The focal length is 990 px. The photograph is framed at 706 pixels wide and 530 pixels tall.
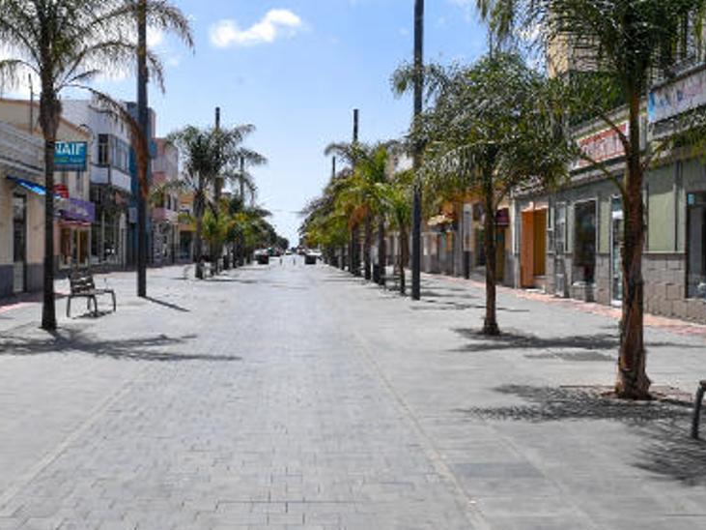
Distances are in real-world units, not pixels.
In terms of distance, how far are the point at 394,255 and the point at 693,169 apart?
56869 millimetres

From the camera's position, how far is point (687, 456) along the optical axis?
22.7ft

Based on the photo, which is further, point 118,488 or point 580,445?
point 580,445

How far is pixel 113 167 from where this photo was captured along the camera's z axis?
55.1 metres

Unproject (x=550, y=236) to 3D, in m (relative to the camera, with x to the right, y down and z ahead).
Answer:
(5.68, -0.82, 28.87)

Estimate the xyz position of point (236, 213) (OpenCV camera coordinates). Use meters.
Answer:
(-9.23, -4.08, 77.56)

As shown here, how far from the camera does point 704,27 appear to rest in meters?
9.70

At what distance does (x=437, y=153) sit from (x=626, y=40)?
109 inches

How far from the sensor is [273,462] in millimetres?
6633

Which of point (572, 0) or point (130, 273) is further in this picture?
point (130, 273)

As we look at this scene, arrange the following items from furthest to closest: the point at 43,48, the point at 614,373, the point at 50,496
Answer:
the point at 43,48 → the point at 614,373 → the point at 50,496

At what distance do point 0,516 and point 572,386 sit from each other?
654 centimetres

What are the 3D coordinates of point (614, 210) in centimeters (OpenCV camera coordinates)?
(607, -127, 2329)

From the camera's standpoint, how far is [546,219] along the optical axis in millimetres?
31076

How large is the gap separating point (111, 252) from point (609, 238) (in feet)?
130

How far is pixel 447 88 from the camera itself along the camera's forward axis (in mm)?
18760

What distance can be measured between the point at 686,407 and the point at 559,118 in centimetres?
324

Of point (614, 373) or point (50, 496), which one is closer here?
point (50, 496)

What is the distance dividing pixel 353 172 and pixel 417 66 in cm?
1815

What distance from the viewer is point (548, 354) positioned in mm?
13382

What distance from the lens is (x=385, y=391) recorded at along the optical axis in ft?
32.7

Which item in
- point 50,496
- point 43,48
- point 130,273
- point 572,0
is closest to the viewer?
point 50,496

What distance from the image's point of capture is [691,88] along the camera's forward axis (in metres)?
17.0
